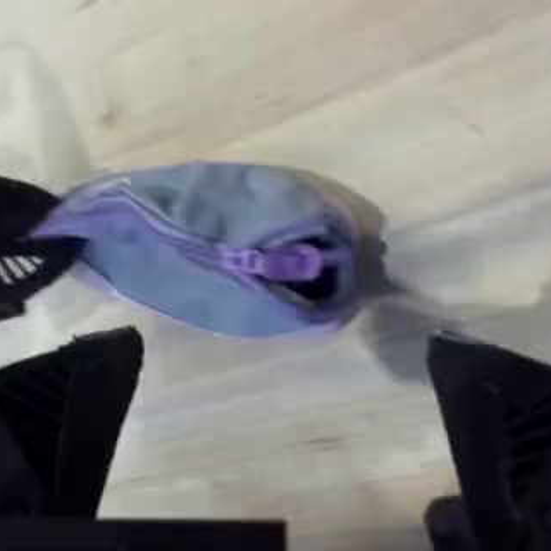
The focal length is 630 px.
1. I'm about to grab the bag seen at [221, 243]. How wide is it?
About 0.095 m.
